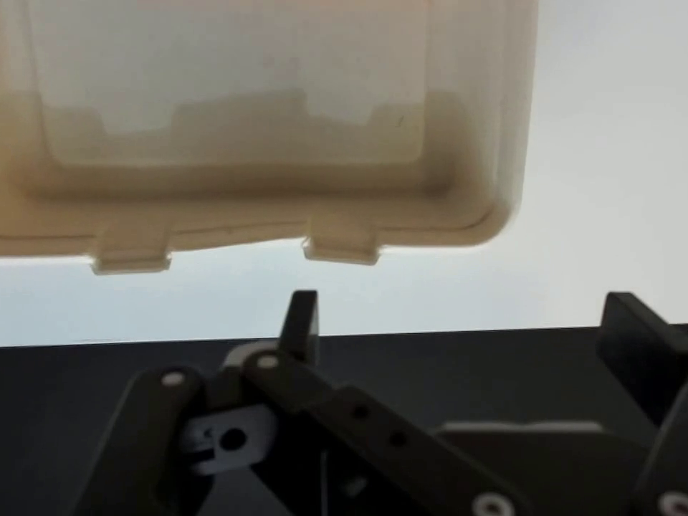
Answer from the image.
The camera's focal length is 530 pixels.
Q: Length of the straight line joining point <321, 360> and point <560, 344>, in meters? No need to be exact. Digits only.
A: 0.13
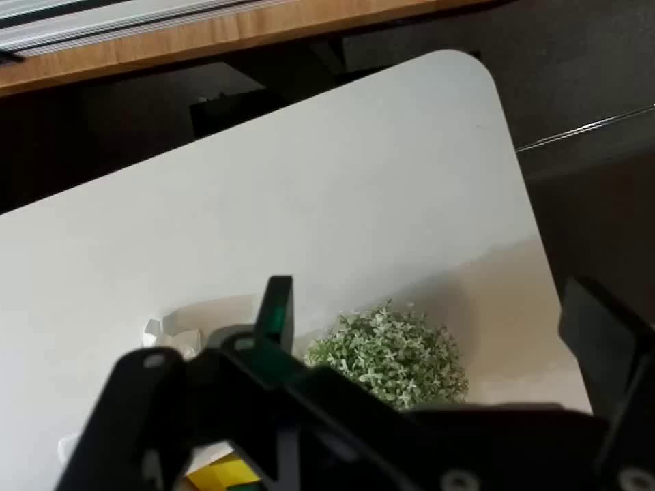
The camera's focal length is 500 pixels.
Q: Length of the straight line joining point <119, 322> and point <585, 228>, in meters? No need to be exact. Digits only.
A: 0.60
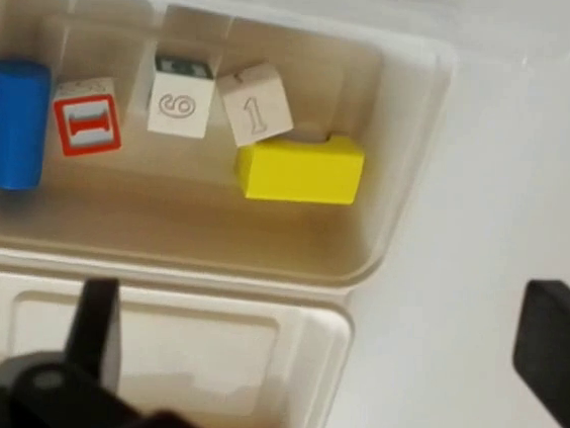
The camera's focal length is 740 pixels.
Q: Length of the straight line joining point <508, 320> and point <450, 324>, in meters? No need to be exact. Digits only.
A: 0.04
